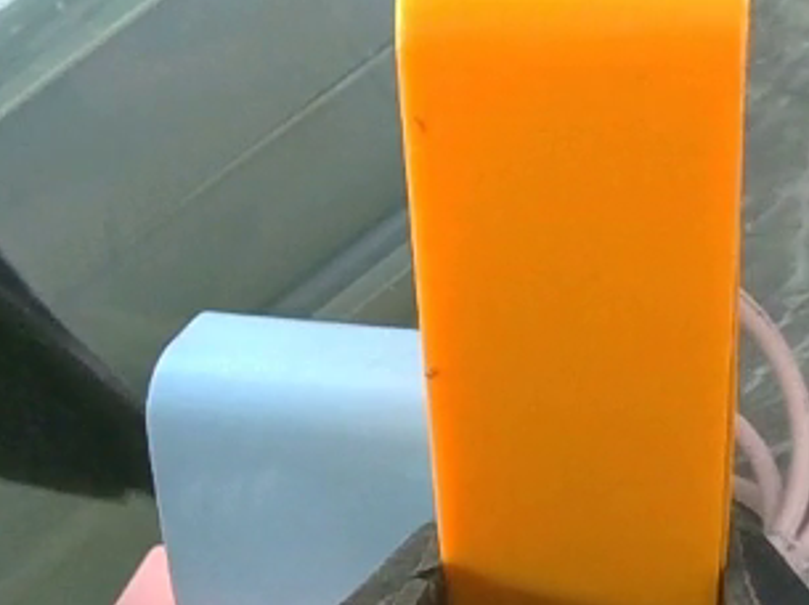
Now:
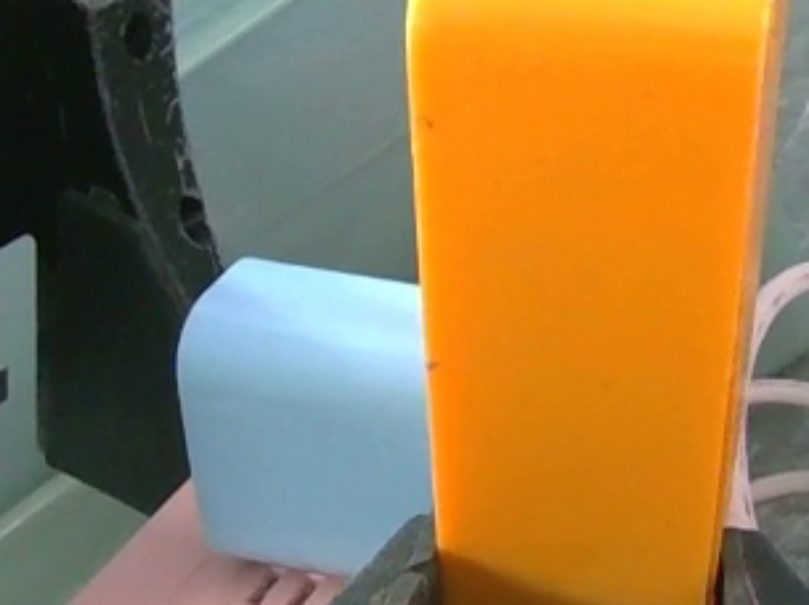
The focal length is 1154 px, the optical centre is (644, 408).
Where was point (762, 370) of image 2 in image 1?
hidden
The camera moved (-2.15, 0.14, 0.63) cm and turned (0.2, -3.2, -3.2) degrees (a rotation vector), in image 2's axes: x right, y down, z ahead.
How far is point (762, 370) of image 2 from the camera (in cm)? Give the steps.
Same point in image 1: hidden, so can't triangulate
Depth by eye ~ 38.8 cm
